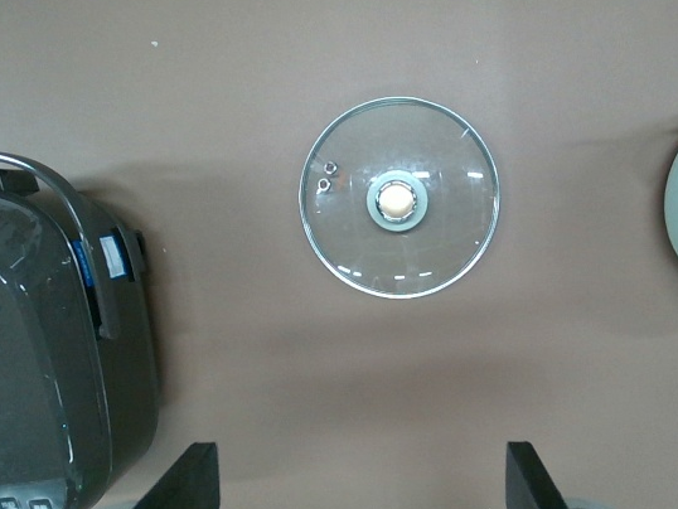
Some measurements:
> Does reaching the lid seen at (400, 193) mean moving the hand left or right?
right
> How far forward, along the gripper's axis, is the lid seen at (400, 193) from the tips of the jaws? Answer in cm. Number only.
38.8
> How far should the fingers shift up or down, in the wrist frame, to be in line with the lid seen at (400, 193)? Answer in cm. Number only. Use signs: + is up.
11.2
